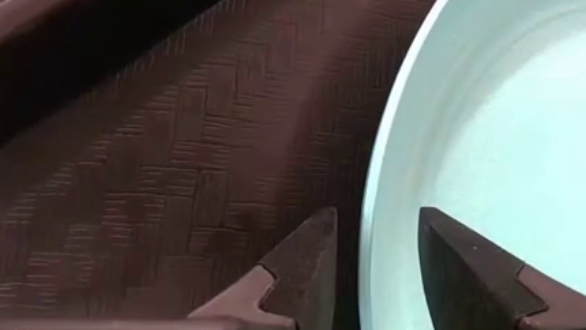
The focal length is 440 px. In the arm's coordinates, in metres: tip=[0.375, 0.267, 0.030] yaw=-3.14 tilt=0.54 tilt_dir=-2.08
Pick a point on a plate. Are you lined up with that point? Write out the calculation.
Plate: at (577, 128)
Where the gripper would land: (382, 229)
Error right in the picture ≈ 0.087 m
Error up in the picture ≈ 0.033 m
Picture right, in the arm's axes = (cos(yaw), sin(yaw)) = (cos(-3.14), sin(-3.14)) = (-1.000, -0.002)
Picture up, in the arm's axes = (-sin(yaw), cos(yaw)) = (0.002, -1.000)
Move = error right × picture right + error up × picture up = 0.087 × (-1.000, -0.002) + 0.033 × (0.002, -1.000) = (-0.087, -0.033) m
Goal = tip + move = (0.375, 0.267) + (-0.087, -0.033) = (0.288, 0.234) m
Distance to move = √((-0.087)² + (-0.033)²) = 0.093 m
Lined up (within 0.02 m)? 0.093 ≥ 0.02, so no
